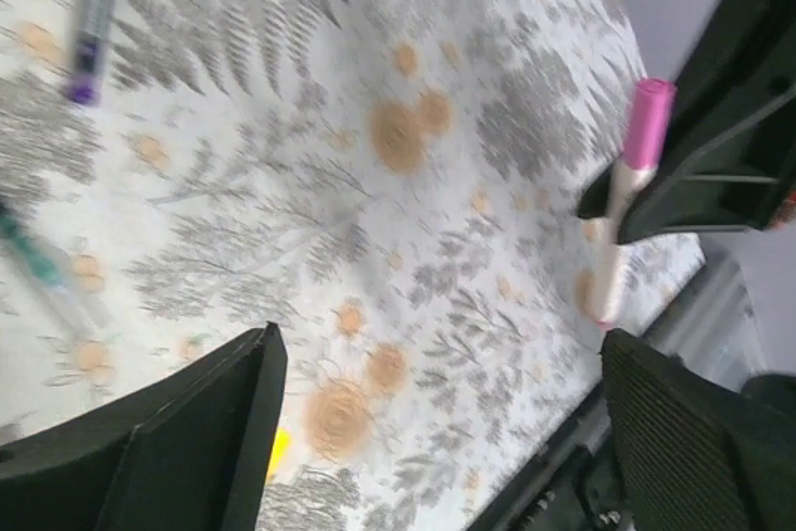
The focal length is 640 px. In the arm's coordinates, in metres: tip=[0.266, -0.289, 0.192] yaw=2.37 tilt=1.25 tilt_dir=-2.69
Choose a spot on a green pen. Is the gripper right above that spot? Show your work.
Green pen: at (39, 273)
Going straight down, the gripper lands at: (141, 366)
Gap right in the image ≈ -0.043 m
Gap up in the image ≈ 0.033 m
Image right, in the arm's axes = (cos(yaw), sin(yaw)) = (cos(2.37), sin(2.37)) = (-0.717, 0.697)
Image up, in the arm's axes = (-sin(yaw), cos(yaw)) = (-0.697, -0.717)
Move = gap right · image right + gap up · image up = -0.043 · (-0.717, 0.697) + 0.033 · (-0.697, -0.717) = (0.008, -0.054) m
Goal = tip + move = (0.266, -0.289) + (0.008, -0.054) = (0.274, -0.343) m
Distance to move = √(0.008² + (-0.054)²) = 0.055 m
Lined up (within 0.02 m)? 0.055 ≥ 0.02, so no
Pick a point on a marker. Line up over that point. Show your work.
Marker: at (653, 91)
Going straight down, the gripper lands at: (141, 366)
Gap right in the image ≈ 0.079 m
Gap up in the image ≈ 0.084 m
Image right, in the arm's axes = (cos(yaw), sin(yaw)) = (cos(2.37), sin(2.37)) = (-0.717, 0.697)
Image up, in the arm's axes = (-sin(yaw), cos(yaw)) = (-0.697, -0.717)
Move = gap right · image right + gap up · image up = 0.079 · (-0.717, 0.697) + 0.084 · (-0.697, -0.717) = (-0.115, -0.005) m
Goal = tip + move = (0.266, -0.289) + (-0.115, -0.005) = (0.151, -0.294) m
Distance to move = √((-0.115)² + (-0.005)²) = 0.115 m
Lined up before moving (within 0.02 m)? 0.115 ≥ 0.02, so no
